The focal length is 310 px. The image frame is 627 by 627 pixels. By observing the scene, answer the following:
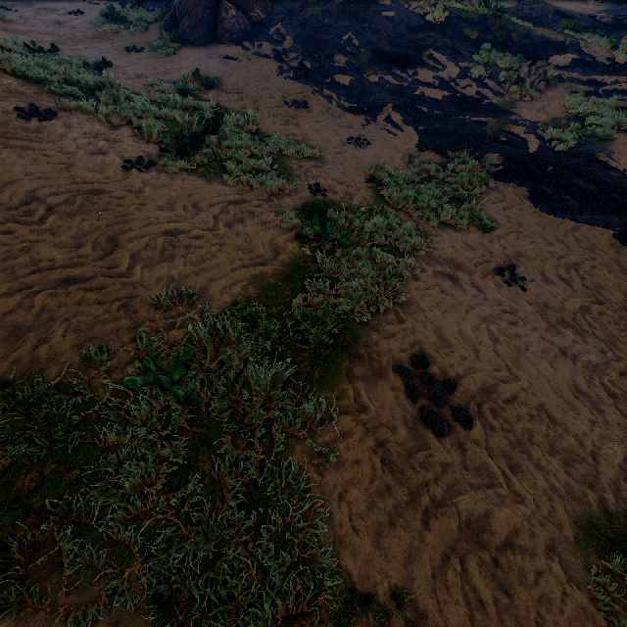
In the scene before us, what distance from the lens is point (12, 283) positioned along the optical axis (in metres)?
2.99

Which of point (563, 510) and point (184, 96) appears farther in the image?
point (184, 96)

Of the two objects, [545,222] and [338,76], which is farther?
[338,76]

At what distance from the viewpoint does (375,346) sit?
3.42 metres

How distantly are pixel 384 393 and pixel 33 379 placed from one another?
112 inches

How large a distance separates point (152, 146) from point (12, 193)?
2719 mm

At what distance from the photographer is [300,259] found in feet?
14.1

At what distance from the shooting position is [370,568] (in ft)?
6.52

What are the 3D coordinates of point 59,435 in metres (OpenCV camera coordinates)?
(-1.74, 0.84, 2.15)

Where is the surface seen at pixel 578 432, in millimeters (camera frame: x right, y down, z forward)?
(2661, 1195, 3148)

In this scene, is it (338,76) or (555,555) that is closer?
(555,555)

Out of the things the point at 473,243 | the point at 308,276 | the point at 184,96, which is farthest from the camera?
the point at 184,96

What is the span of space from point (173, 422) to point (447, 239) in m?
5.31

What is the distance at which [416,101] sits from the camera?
9.53 metres

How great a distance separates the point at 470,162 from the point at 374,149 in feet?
8.08

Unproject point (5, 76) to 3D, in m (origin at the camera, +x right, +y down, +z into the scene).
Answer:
(-6.05, -4.65, 6.16)

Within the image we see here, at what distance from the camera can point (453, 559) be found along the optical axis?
2.12 metres

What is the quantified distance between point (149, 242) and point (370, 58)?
1122 centimetres

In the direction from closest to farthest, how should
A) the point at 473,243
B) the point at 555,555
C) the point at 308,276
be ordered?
the point at 555,555, the point at 308,276, the point at 473,243

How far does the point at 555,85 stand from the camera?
9.41 meters

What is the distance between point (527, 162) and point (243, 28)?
11687mm

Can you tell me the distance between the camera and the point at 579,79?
9414 mm

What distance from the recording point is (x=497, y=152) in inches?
318
